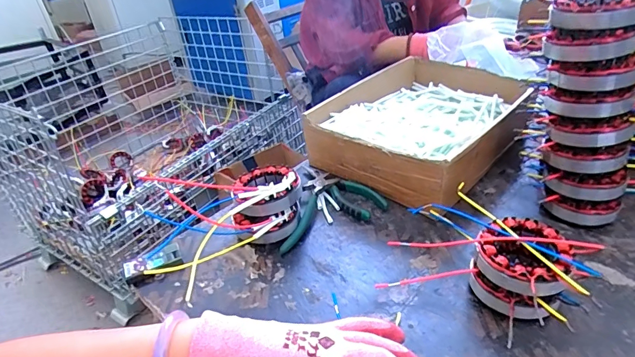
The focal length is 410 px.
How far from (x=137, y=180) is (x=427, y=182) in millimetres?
1132

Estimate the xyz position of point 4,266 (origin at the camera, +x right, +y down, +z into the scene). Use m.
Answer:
(-1.069, 0.301, 1.409)

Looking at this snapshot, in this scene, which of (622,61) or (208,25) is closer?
(622,61)

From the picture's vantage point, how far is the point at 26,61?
84.35 inches

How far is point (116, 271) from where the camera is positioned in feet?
3.493

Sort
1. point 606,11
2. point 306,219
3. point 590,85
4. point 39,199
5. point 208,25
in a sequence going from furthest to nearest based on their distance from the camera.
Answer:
point 208,25
point 39,199
point 306,219
point 590,85
point 606,11

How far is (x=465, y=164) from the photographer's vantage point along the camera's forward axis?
20.55 inches

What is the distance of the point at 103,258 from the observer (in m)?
1.067

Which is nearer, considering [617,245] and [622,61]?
[622,61]

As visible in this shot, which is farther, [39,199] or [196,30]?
[196,30]

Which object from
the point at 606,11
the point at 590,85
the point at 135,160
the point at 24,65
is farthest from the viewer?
the point at 24,65

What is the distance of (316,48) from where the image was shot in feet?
3.740

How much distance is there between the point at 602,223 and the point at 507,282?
0.213 m

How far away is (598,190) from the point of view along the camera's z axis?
0.475m

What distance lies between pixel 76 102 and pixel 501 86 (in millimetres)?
1639

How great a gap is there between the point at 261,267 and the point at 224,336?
18.0cm

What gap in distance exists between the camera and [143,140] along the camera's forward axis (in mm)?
1661

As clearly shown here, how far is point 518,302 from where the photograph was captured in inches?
15.21

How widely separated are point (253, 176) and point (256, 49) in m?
0.958

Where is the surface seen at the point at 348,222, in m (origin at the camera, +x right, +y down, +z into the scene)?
(0.041, 0.058, 0.543)

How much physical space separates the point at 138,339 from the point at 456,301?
0.997 feet

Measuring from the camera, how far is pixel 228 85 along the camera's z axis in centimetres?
157.7

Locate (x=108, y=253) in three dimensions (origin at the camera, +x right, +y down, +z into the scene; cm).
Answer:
(-51.4, 18.4, 101.5)
